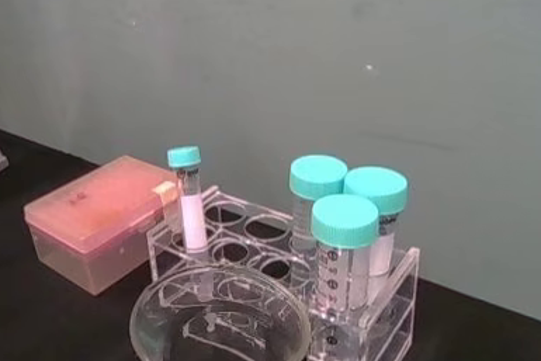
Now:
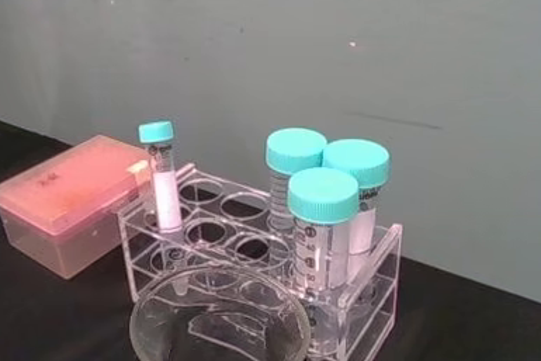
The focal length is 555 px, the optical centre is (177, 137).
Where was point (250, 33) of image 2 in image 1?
[269, 55]
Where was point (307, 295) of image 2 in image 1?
[328, 315]
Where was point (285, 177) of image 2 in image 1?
[308, 202]
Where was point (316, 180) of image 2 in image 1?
[338, 206]
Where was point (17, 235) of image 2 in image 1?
[46, 251]
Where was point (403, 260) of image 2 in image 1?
[422, 282]
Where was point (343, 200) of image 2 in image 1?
[364, 226]
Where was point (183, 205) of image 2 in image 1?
[208, 226]
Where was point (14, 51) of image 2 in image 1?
[36, 69]
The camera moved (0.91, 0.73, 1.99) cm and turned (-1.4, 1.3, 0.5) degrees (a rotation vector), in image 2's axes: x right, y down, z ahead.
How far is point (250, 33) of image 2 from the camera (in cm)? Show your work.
In image 1: (269, 55)
Lens distortion: small
With the camera's turn undone = (269, 55) rotated by (1.4, -1.3, -0.5) degrees = (256, 41)
Parallax in y = 41 − 33 = 8 px, too small to triangulate
Depth by eye ≈ 74.0 cm
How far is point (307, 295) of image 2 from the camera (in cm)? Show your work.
In image 1: (328, 315)
Lens distortion: small
With the camera's turn undone = (328, 315) rotated by (1.4, -1.3, -0.5) degrees = (315, 298)
Parallax in x = 315 − 307 = 8 px, too small to triangulate
Depth by eye ≈ 28.1 cm
